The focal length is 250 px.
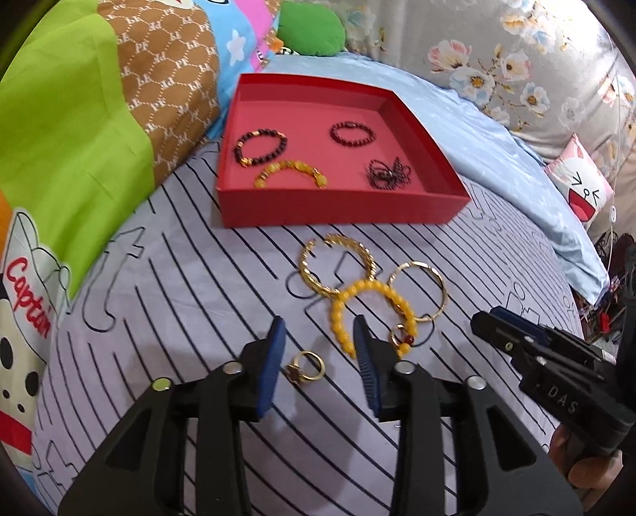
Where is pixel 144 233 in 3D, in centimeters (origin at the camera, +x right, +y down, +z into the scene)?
(-14.5, -2.1, 16.7)

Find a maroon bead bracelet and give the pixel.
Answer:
[353,133]

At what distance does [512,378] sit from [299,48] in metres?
1.010

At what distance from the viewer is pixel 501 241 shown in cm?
27.8

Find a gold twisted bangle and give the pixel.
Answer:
(336, 270)

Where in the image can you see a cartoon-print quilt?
(80, 139)

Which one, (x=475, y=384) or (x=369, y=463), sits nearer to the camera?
(x=475, y=384)

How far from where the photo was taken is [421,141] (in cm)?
27.7

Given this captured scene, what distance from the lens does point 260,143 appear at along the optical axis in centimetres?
25.5

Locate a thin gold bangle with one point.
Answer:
[417, 291]

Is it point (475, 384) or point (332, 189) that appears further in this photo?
point (332, 189)

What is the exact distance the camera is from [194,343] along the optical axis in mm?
134

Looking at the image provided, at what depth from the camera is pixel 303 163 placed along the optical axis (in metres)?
0.243

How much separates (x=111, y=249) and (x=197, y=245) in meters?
0.083

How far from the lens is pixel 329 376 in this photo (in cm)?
14.2

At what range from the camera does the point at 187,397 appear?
0.212ft

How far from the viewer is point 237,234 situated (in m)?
0.192

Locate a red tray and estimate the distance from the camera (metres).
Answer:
(341, 206), 0.196 metres

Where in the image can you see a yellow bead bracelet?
[292, 172]

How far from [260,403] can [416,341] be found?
139 mm

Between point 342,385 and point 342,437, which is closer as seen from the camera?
point 342,437

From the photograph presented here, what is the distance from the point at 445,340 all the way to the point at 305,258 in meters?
0.132

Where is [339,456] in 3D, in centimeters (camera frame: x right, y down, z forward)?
(1.3, 11.9, 11.1)
